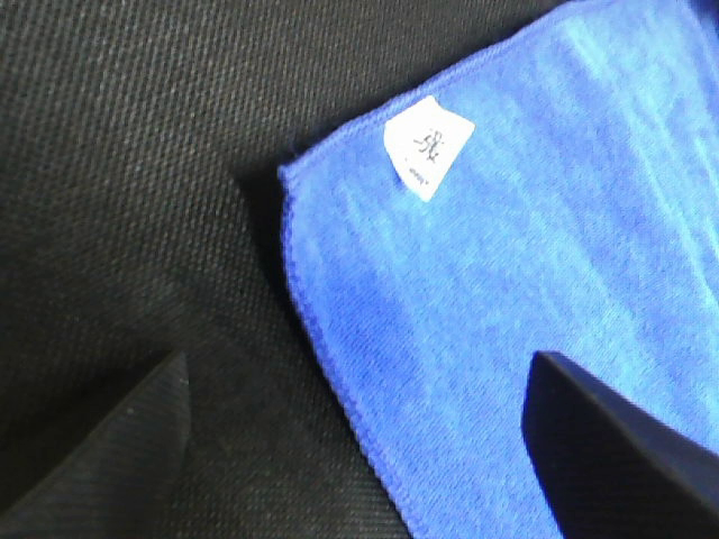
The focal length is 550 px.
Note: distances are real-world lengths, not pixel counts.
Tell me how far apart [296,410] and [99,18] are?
10.4 cm

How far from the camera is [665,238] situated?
0.781ft

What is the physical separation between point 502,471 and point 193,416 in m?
0.104

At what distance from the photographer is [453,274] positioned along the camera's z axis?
0.585ft

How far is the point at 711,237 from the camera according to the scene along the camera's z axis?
0.942ft

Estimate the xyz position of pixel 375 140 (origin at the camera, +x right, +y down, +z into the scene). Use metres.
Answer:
(0.006, -0.031, 0.167)

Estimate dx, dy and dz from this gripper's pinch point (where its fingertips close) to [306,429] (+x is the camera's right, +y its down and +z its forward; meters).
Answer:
(-0.013, 0.016, 0.022)

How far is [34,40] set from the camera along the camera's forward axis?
11.9cm

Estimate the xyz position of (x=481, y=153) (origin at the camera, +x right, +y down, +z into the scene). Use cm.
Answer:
(4.3, -3.2, 19.4)

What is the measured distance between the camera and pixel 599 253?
0.223m

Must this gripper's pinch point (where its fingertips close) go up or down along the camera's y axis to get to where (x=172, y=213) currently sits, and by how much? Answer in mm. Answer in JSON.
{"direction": "up", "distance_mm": 39}

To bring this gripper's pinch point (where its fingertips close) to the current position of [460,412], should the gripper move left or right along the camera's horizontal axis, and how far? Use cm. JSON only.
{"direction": "right", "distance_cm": 3.2}

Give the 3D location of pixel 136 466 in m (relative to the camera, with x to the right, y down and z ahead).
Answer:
(-0.037, 0.038, 0.095)

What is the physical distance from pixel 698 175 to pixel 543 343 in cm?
16.0

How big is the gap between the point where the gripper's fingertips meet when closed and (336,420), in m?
0.031

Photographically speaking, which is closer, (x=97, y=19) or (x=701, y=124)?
(x=97, y=19)

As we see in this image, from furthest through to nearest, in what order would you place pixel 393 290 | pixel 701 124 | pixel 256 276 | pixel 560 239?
pixel 701 124, pixel 560 239, pixel 393 290, pixel 256 276

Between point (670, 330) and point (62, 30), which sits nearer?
point (62, 30)

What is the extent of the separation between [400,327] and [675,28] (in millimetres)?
250

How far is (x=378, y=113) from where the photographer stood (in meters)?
0.168

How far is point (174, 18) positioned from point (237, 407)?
0.096 m

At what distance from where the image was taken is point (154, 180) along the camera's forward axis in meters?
0.129

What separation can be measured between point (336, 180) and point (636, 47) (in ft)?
0.645

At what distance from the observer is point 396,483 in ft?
0.504

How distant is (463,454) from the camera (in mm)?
170

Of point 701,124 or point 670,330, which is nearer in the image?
point 670,330

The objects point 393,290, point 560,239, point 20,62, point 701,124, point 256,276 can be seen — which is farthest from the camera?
point 701,124
